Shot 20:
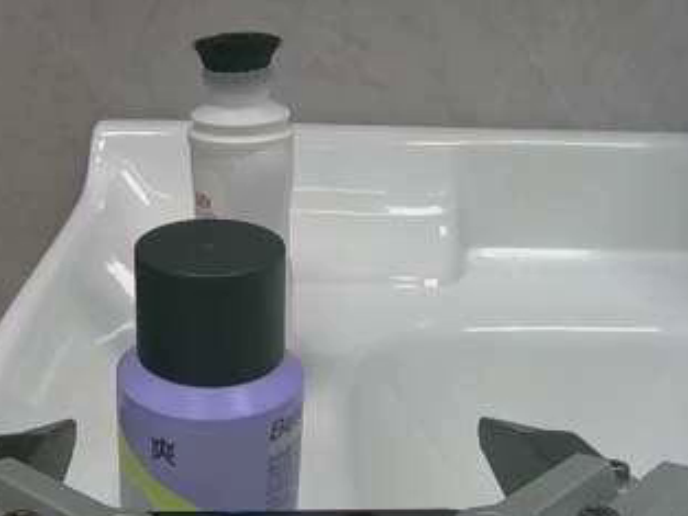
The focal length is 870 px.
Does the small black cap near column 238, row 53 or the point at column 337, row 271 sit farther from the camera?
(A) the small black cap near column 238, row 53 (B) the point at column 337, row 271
B

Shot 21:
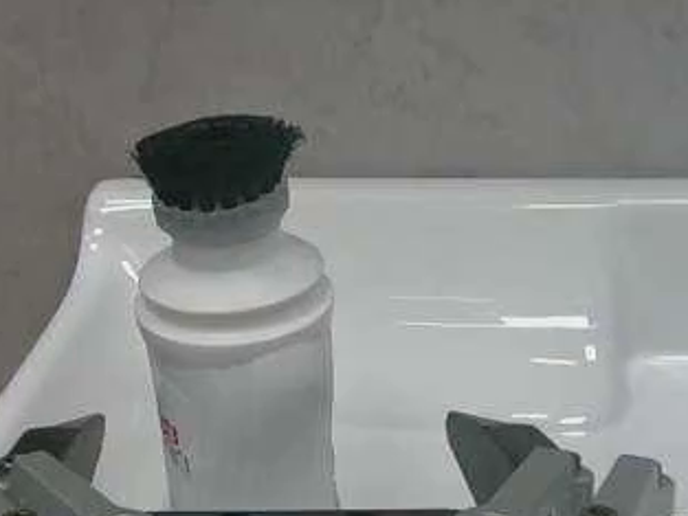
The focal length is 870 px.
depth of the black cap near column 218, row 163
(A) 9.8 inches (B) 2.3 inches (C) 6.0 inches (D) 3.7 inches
C

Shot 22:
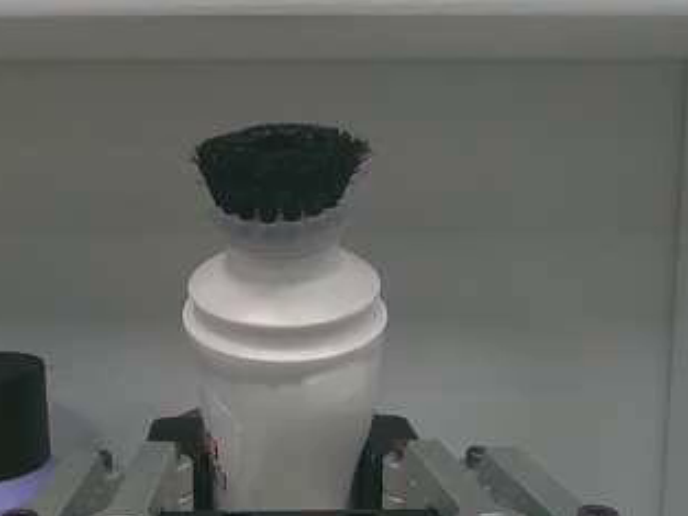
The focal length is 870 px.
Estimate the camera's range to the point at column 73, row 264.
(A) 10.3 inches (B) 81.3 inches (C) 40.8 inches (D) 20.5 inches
A

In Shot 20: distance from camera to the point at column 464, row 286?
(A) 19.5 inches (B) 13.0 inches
A

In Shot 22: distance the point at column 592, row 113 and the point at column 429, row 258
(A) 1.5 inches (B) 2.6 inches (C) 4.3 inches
B

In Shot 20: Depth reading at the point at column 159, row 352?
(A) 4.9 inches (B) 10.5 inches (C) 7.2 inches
C

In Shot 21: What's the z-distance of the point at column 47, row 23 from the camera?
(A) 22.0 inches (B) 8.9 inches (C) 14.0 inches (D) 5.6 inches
C

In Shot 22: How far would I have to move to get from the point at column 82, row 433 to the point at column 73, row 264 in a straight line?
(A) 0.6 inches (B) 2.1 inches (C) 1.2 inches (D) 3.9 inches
B

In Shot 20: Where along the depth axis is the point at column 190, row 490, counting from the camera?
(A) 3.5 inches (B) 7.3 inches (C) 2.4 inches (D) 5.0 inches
B

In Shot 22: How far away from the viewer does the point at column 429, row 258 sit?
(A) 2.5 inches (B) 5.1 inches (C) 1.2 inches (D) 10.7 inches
D

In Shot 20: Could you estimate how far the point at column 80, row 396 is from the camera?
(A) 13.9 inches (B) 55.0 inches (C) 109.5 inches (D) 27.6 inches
A

